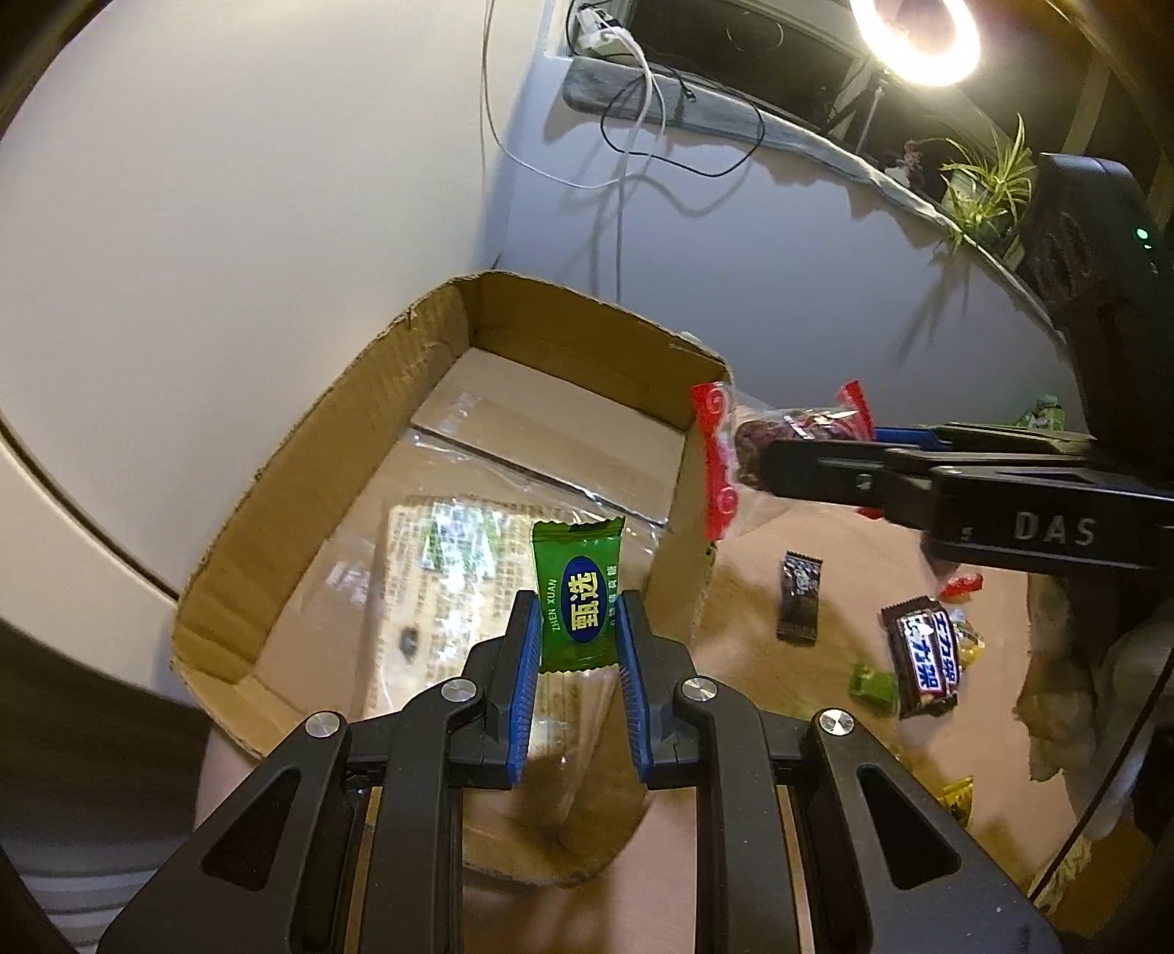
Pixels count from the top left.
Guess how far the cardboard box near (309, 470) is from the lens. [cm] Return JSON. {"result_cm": 16.9}
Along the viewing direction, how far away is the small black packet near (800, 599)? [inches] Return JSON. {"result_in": 8.8}
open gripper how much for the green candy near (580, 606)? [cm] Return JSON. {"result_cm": 2.1}
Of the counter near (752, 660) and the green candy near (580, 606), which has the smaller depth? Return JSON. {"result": "green candy"}
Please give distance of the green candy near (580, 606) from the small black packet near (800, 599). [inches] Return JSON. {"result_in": 6.6}
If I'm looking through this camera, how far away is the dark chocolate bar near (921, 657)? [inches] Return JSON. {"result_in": 8.1}
